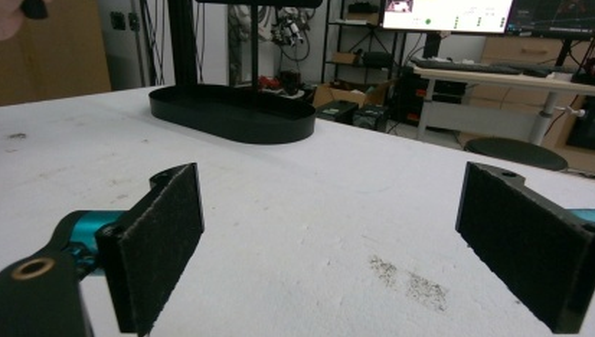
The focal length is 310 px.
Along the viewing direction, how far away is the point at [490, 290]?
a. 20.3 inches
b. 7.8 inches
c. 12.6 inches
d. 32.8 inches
b.

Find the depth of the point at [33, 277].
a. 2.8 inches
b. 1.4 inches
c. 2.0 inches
c.

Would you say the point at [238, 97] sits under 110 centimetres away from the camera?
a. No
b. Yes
b.

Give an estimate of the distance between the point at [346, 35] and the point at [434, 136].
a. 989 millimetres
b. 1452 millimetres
b.

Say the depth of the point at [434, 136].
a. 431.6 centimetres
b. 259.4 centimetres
b.

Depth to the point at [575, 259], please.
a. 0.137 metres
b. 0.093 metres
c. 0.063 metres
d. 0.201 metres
c.

